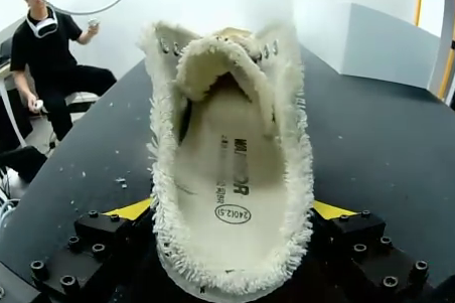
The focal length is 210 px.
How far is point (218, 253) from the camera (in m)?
0.076
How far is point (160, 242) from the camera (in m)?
0.067
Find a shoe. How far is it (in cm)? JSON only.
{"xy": [232, 146], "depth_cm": 14.0}
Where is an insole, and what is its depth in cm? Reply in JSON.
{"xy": [229, 168], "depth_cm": 12.5}
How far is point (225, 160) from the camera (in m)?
0.130
